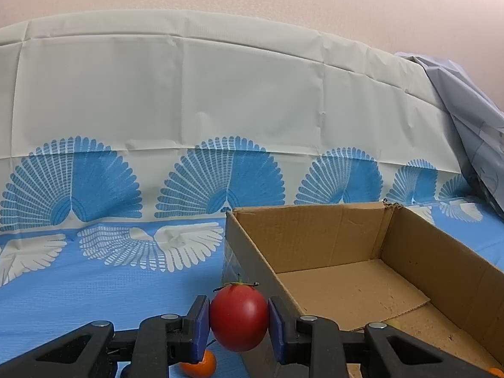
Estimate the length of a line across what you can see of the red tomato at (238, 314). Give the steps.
True size ≈ 3.2 cm
Endpoints: (235, 283), (242, 351)
Size in pixels = √((242 − 235)² + (351 − 283)²) = 68 px
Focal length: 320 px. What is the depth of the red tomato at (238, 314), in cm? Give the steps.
Distance from the camera = focal length × true size ÷ size in pixels = 320 × 3.2 ÷ 68 = 15.1 cm
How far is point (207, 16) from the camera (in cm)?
53.3
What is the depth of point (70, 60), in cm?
44.9
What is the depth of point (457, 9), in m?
0.913
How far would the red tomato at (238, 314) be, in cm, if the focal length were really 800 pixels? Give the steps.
Distance from the camera = focal length × true size ÷ size in pixels = 800 × 3.2 ÷ 68 = 37.6 cm
